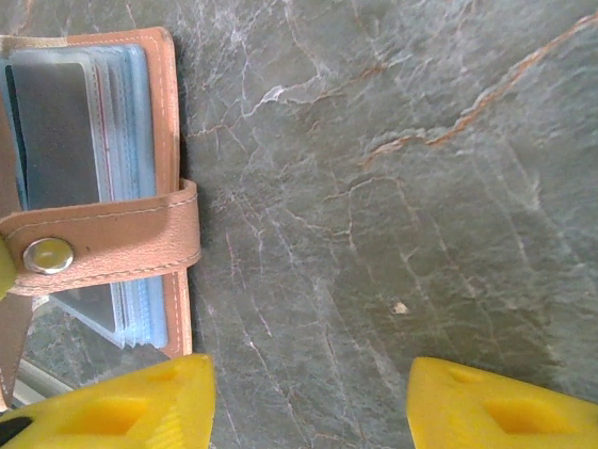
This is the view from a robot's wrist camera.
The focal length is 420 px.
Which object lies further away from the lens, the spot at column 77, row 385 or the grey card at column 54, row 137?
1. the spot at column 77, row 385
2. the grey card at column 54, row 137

1

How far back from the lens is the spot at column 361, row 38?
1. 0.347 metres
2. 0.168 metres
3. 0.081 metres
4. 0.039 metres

3

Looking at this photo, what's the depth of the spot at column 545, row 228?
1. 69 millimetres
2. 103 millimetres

1

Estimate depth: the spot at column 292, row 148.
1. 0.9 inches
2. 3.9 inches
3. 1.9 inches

2

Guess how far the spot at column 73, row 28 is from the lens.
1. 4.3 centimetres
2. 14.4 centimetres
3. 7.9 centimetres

2

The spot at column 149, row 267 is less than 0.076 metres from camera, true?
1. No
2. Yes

1

